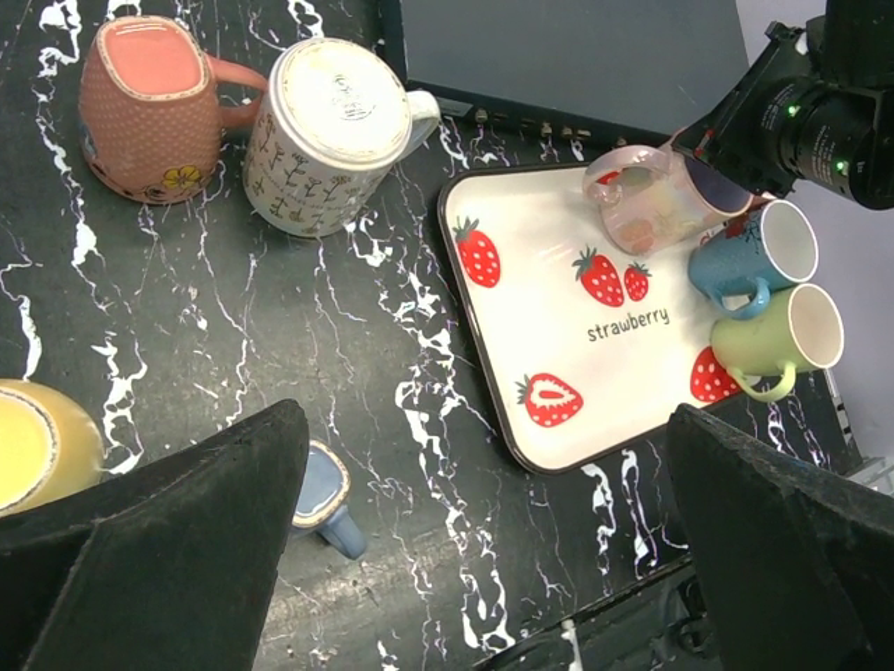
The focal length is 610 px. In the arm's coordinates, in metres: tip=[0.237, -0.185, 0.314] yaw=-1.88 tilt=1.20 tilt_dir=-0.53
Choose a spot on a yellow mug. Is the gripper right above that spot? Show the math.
Yellow mug: at (6, 439)
Spot straight below the gripper: (263, 471)
Error right in the image ≈ -0.124 m
Error up in the image ≈ 0.003 m
Image right, in the arm's axes = (cos(yaw), sin(yaw)) = (cos(-1.88), sin(-1.88)) = (-0.304, -0.953)
Image up, in the arm's axes = (-sin(yaw), cos(yaw)) = (0.953, -0.304)
Move = error right × image right + error up × image up = -0.124 × (-0.304, -0.953) + 0.003 × (0.953, -0.304) = (0.041, 0.117) m
Goal = tip + move = (0.237, -0.185) + (0.041, 0.117) = (0.278, -0.068) m
Distance to move = √(0.041² + 0.117²) = 0.124 m
Lined up (within 0.02 m)? 0.124 ≥ 0.02, so no
